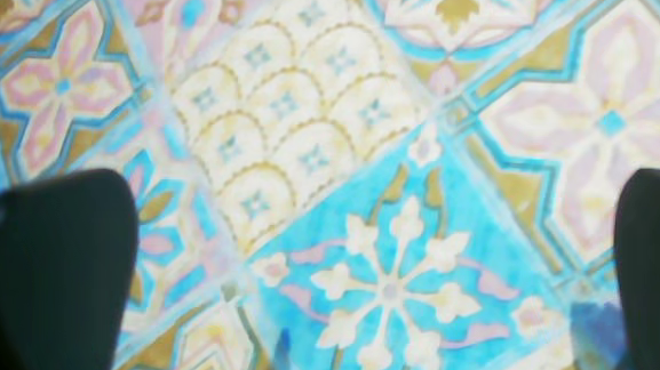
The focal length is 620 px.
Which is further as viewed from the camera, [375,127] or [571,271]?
[375,127]

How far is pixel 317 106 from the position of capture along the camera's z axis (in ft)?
0.82

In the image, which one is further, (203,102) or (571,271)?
(203,102)

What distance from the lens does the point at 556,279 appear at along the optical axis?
0.19 metres

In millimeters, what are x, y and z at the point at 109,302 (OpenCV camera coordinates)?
(-31, 17, 90)

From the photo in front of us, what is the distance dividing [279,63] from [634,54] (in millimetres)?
138

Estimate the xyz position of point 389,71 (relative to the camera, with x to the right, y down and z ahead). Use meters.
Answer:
(0.024, -0.043, 0.243)

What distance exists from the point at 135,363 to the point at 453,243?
133mm

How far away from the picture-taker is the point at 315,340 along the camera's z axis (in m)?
0.22

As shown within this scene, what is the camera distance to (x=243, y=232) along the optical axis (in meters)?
0.25

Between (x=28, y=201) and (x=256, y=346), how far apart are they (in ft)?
0.53

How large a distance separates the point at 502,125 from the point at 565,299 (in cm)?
6.5

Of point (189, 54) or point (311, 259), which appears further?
point (189, 54)

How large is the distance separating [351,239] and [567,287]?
0.254 feet

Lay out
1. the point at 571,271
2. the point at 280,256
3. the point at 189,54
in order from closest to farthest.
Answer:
1. the point at 571,271
2. the point at 280,256
3. the point at 189,54

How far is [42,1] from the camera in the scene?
35.4 centimetres

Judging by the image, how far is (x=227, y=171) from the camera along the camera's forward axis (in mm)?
260

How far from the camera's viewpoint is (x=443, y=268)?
0.673ft

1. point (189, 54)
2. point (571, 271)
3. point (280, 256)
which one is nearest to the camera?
point (571, 271)

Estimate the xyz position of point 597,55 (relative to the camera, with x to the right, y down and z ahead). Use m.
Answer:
(0.091, -0.044, 0.208)

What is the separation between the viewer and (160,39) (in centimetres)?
30.4

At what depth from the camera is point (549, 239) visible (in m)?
0.19

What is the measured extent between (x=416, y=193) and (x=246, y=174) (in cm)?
7.3
